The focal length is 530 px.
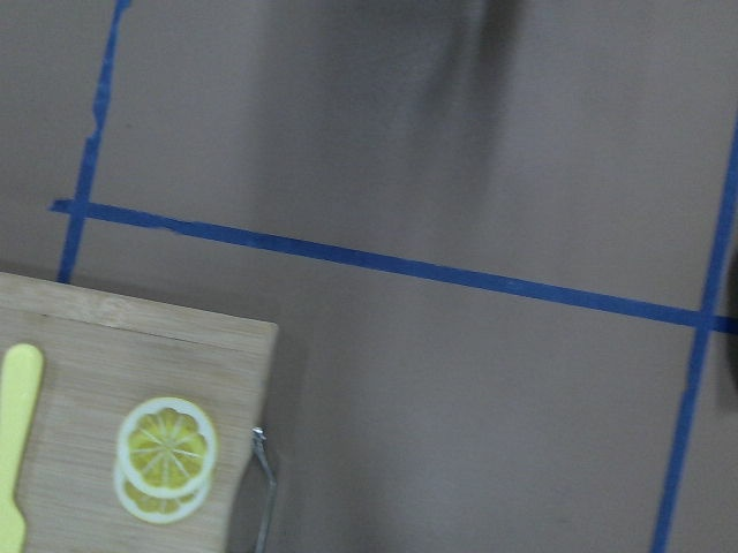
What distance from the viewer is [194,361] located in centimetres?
31.8

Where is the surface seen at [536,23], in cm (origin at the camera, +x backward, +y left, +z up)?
(-33.6, -10.5, 15.9)

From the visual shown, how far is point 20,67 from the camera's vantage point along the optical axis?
340mm

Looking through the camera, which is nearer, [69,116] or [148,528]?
[148,528]

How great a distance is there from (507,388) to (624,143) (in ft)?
0.559

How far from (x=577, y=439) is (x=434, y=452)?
0.089 metres

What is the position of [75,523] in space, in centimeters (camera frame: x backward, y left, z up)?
(-31.6, 17.6, -14.8)

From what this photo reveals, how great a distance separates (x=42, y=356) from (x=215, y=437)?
11.5 cm

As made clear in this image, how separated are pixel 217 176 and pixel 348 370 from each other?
14.8 centimetres

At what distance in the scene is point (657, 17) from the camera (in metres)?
0.335

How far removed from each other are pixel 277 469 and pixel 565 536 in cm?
18.4

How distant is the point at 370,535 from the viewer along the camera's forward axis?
1.091 ft

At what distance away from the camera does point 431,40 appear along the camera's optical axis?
1.105ft

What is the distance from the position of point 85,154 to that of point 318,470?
0.814 ft

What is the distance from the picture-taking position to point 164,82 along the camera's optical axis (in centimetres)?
33.8

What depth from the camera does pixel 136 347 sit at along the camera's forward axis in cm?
31.9

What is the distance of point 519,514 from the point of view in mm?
332

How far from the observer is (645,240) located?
0.333m

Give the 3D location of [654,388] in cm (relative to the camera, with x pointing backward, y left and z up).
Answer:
(-33.2, -17.7, -7.1)
